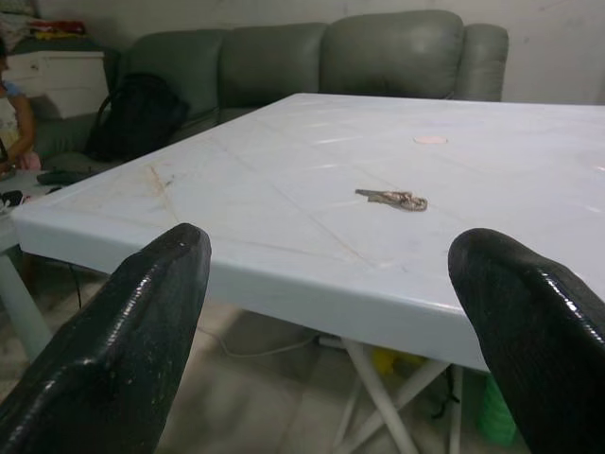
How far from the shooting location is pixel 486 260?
8.5 centimetres

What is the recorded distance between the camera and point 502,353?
79 mm

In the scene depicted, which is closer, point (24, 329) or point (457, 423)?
point (457, 423)

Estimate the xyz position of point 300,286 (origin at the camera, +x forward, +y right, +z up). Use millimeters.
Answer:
(262, -1, -43)

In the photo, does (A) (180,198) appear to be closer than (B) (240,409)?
Yes

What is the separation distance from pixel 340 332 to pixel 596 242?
0.21m

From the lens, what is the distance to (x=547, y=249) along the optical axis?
11.14 inches

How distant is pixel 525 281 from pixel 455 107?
2.683 ft

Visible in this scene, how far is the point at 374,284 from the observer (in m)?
0.25

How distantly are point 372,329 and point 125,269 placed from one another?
20.4cm

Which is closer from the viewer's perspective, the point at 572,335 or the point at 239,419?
the point at 572,335

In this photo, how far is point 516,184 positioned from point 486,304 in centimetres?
36.7

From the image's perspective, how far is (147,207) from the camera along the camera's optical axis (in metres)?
0.38

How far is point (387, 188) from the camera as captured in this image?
15.77 inches

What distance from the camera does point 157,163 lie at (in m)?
0.51

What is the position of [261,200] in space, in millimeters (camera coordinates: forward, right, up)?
(388, -41, 23)

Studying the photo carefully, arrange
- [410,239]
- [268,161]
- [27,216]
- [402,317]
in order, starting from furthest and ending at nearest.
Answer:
[268,161] > [27,216] > [410,239] > [402,317]

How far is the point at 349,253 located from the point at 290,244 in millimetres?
48

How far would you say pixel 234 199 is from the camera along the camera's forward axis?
0.39 meters

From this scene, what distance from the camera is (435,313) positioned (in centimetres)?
23.0

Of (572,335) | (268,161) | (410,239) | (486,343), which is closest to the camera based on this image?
(572,335)

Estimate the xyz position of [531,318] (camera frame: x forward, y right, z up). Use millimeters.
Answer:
(69, 41, -17)

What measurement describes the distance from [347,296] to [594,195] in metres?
0.29
